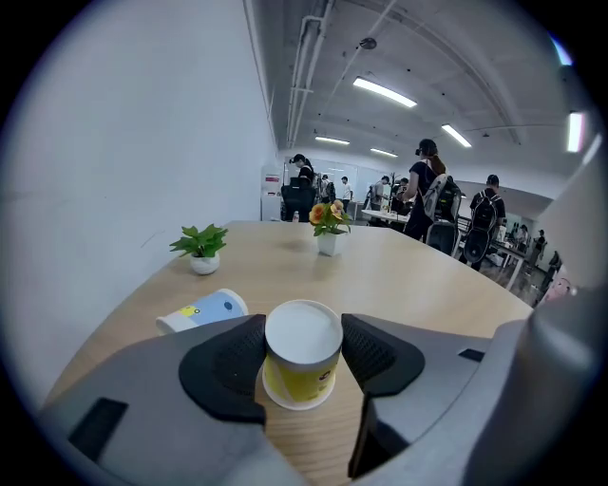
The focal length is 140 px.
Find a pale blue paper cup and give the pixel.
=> 203,310
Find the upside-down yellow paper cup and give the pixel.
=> 303,353
